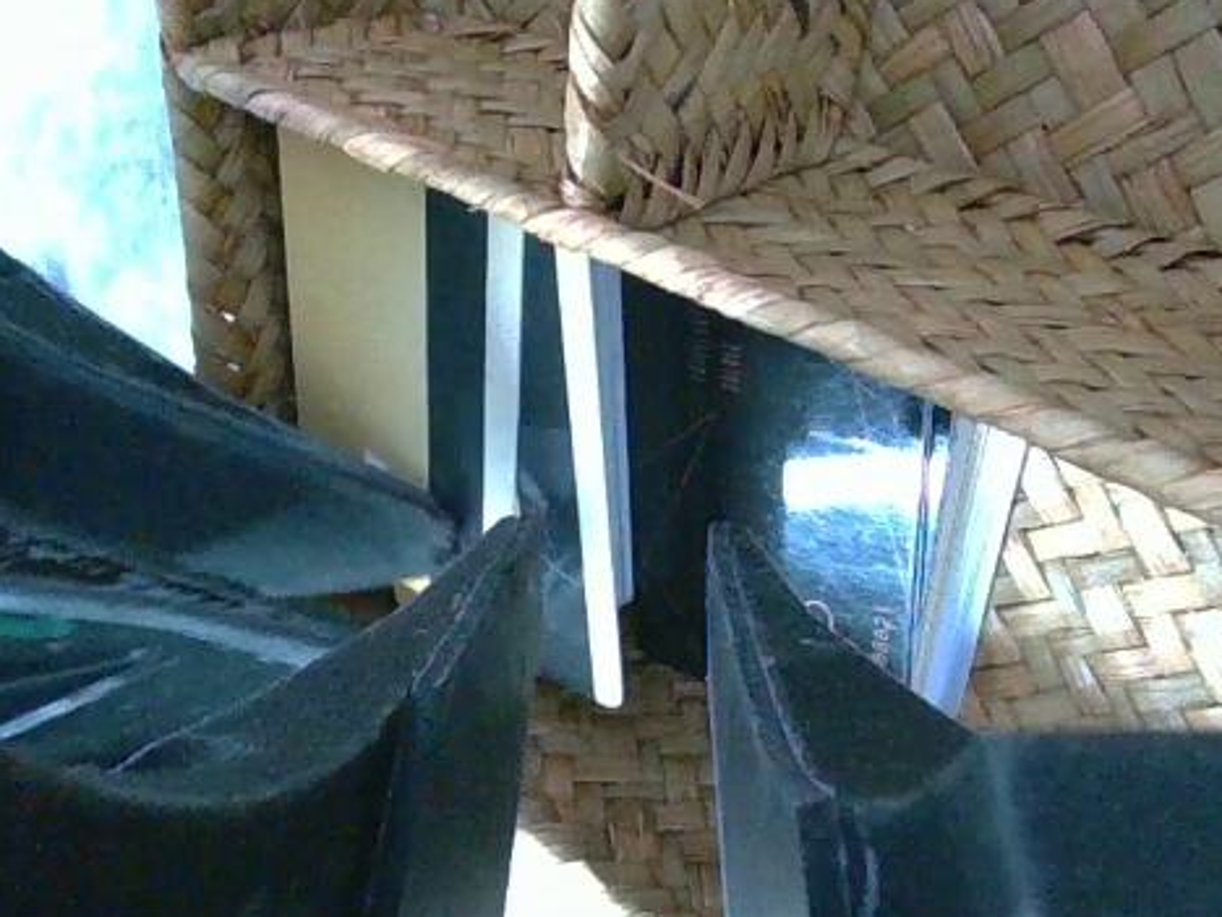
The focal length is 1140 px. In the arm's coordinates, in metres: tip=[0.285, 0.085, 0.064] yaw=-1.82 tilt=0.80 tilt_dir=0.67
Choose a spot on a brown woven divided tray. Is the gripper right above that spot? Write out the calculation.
Brown woven divided tray: at (1160, 103)
Going straight down, the gripper lands at: (780, 444)
Error right in the picture ≈ 0.043 m
Error up in the picture ≈ 0.054 m
Picture right, in the arm's axes = (cos(yaw), sin(yaw)) = (cos(-1.82), sin(-1.82)) = (-0.247, -0.969)
Picture up, in the arm's axes = (-sin(yaw), cos(yaw)) = (0.969, -0.247)
Move = error right · picture right + error up · picture up = 0.043 · (-0.247, -0.969) + 0.054 · (0.969, -0.247) = (0.042, -0.055) m
Goal = tip + move = (0.285, 0.085) + (0.042, -0.055) = (0.327, 0.030) m
Distance to move = √(0.042² + (-0.055)²) = 0.069 m
Lined up (within 0.02 m)? 0.069 ≥ 0.02, so no
